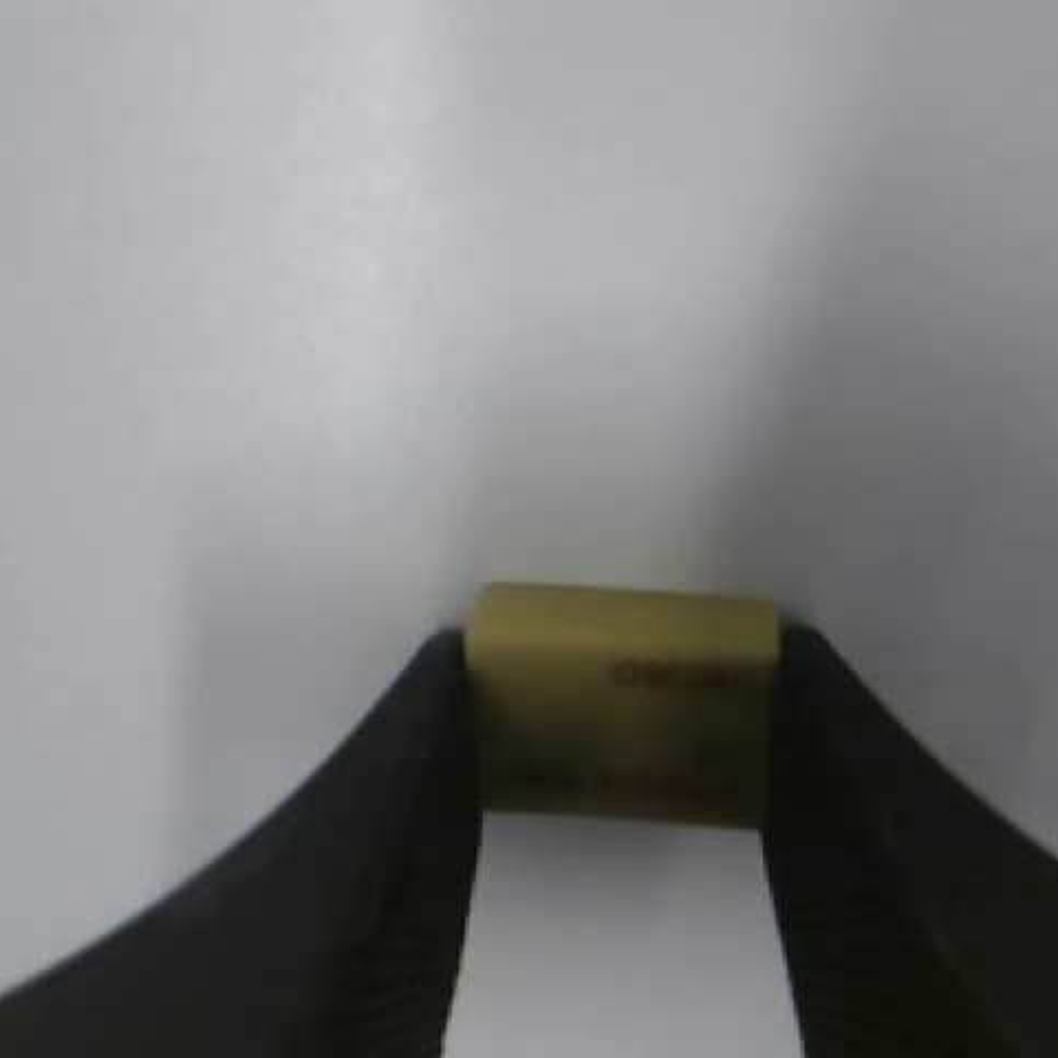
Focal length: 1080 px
Does the yellow eraser at (620,699) stretch wider than 3 inches? Answer: Nope.
please estimate depth for the yellow eraser at (620,699)
Give it in inches. No need to be exact. Digits only. Answer: 4
